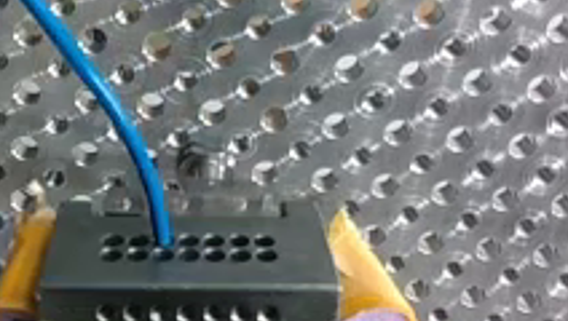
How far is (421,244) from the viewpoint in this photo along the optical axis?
29.2 centimetres

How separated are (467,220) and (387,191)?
0.099 ft

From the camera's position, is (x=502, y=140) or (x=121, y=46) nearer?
(x=121, y=46)

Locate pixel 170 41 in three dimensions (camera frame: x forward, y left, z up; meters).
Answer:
(0.245, 0.035, 0.037)

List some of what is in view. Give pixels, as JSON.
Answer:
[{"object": "connector", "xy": [188, 268]}]

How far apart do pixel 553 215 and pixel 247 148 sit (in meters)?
0.11

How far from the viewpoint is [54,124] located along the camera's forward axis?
0.26m

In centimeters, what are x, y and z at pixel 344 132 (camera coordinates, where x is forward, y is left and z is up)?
(26.6, -1.9, 0.9)

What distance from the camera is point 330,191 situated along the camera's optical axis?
0.28m

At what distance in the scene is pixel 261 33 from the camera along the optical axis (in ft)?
0.81

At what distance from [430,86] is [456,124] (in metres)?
0.02

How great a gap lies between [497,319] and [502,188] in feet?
0.18

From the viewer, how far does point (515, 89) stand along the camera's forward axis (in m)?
0.26

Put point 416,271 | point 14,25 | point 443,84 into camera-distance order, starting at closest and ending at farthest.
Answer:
point 14,25
point 443,84
point 416,271

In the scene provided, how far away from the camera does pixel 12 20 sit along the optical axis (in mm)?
236

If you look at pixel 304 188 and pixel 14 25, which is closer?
pixel 14 25

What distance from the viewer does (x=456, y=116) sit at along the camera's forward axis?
26.6cm

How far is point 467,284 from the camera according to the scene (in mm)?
298
